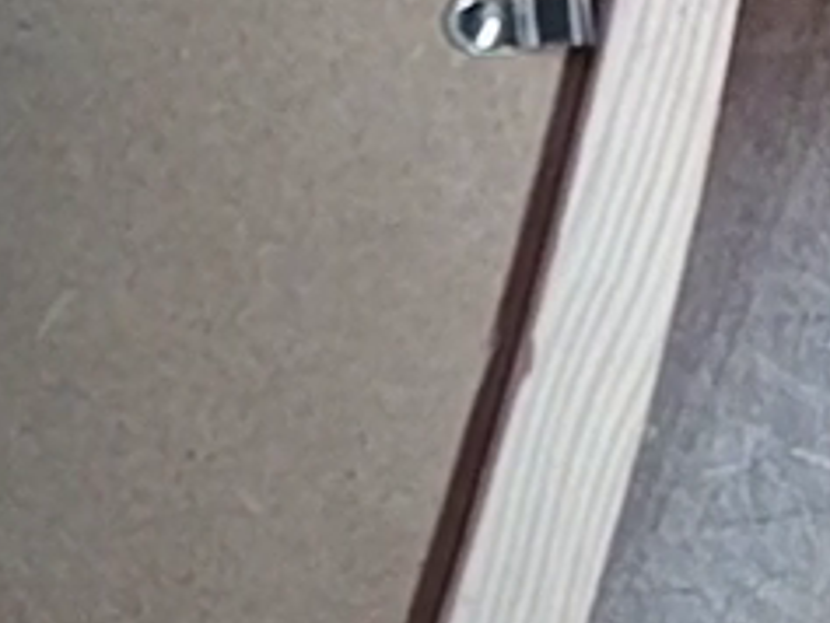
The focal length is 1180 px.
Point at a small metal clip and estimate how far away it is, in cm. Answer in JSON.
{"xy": [541, 19], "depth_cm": 13.5}
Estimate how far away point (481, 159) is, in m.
0.136
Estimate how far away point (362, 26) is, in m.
0.138
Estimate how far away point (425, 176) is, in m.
0.136
